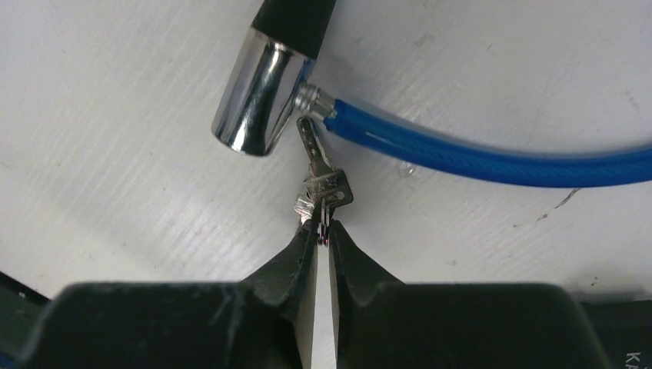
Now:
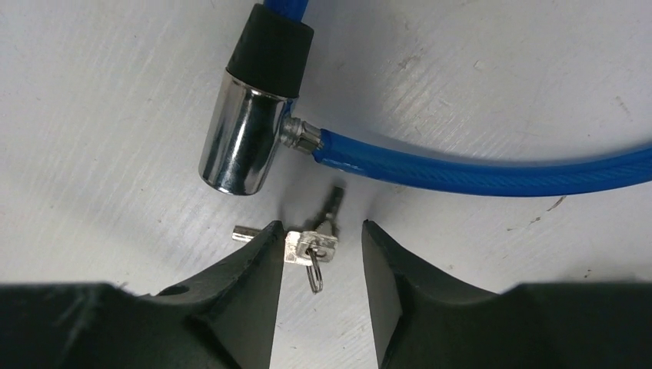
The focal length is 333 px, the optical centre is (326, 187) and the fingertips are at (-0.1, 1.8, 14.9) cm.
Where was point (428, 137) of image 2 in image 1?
[439, 120]
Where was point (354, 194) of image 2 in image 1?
[360, 178]
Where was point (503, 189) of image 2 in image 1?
[512, 176]
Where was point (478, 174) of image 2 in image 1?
[488, 159]
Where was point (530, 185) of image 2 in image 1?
[540, 175]
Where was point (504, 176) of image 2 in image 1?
[514, 163]
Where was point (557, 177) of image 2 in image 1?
[567, 169]
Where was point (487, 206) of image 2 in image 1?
[494, 198]
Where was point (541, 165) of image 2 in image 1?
[551, 158]
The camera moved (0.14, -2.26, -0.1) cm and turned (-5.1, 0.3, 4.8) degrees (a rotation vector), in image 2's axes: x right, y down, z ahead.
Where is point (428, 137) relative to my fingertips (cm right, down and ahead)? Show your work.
Same point in image 1: (439, 120)
Lens distortion: small
Without the rotation = (439, 120) rotated by (5.1, -0.3, -4.8) degrees = (432, 79)
Parallax in y = 79 - 137 = -58 px
Pixels from centre = 79 - 187 = -108 px
Depth = (focal length · move down - pixels from centre · move ahead) / parallax = (333 · (-2.26) - (-108) · (-0.1)) / (-58) = (-752.58 - 10.8) / (-58) = -763.38 / (-58) = 13.2 cm
Right of the camera = (x - centre x) · depth / focal length = (428 - 326) · 13.2 / 333 = 4.0 cm
Down from the camera = (y - centre y) · depth / focal length = (137 - 187) · 13.2 / 333 = -2.0 cm
Offset = (right, down, depth) - fingertips = (4.0, -2.0, 13.2) - (-0.1, 1.8, 14.9) = (4.1, -3.8, -1.7) cm
Would the fingertips close on that exact spot? no
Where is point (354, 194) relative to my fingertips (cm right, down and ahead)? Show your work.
Same point in image 1: (360, 178)
Lens distortion: small
Without the rotation = (360, 178) rotated by (5.1, -0.3, -4.8) degrees = (356, 145)
Parallax in y = 145 - 194 = -49 px
Pixels from centre = 145 - 187 = -42 px
Depth = (focal length · move down - pixels from centre · move ahead) / parallax = (333 · (-2.26) - (-42) · (-0.1)) / (-49) = (-752.58 - 4.2) / (-49) = -756.78 / (-49) = 15.4 cm
Right of the camera = (x - centre x) · depth / focal length = (354 - 326) · 15.4 / 333 = 1.3 cm
Down from the camera = (y - centre y) · depth / focal length = (194 - 187) · 15.4 / 333 = 0.3 cm
Offset = (right, down, depth) - fingertips = (1.3, 0.3, 15.4) - (-0.1, 1.8, 14.9) = (1.4, -1.5, 0.5) cm
Would the fingertips close on that exact spot? maybe
